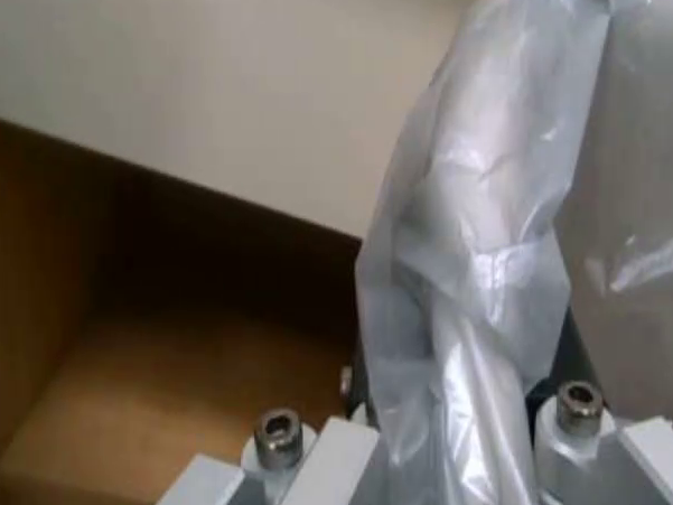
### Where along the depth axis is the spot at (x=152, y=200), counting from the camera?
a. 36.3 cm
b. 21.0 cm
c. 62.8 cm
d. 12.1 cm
c

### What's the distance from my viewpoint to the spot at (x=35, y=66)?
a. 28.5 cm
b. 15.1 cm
a

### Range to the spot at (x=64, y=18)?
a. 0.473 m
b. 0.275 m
b

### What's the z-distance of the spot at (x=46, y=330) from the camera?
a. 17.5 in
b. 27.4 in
a

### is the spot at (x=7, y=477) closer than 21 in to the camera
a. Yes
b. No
a

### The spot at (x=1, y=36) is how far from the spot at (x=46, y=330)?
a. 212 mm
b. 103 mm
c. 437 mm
a

